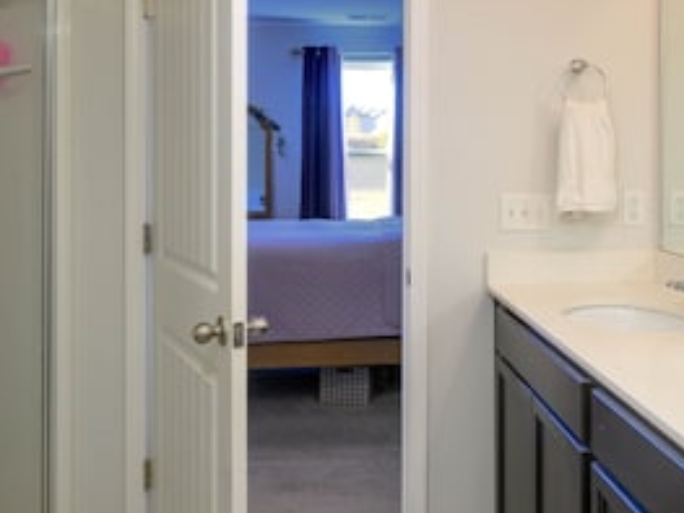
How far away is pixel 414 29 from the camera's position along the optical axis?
2372 millimetres

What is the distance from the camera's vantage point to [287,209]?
709cm

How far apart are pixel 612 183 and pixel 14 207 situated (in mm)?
1688

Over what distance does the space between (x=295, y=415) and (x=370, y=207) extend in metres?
3.40

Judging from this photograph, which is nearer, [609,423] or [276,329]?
[609,423]

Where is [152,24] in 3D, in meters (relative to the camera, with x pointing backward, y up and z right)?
(-2.32, 0.67, -0.54)

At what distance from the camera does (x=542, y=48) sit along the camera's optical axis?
241cm

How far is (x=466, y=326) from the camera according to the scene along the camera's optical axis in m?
2.48

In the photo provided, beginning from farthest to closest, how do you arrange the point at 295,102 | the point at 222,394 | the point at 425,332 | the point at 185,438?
the point at 295,102, the point at 425,332, the point at 185,438, the point at 222,394

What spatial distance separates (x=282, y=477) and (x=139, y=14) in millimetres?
1844

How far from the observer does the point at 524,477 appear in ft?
6.90

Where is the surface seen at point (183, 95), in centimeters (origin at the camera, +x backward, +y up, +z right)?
(-200, 40, -39)

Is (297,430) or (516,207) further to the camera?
(297,430)

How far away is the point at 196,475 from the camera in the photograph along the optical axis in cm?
200

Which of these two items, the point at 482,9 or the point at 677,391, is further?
the point at 482,9

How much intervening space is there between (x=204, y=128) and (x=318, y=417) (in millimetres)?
2427

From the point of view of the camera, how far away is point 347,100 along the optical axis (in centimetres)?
702

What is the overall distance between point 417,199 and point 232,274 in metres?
0.89

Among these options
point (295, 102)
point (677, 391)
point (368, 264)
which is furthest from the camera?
point (295, 102)

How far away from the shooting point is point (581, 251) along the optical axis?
2.46 metres

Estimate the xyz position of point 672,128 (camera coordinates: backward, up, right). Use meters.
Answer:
(-2.35, 0.39, 1.00)

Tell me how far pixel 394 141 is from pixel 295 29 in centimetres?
130

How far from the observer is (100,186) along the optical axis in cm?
240
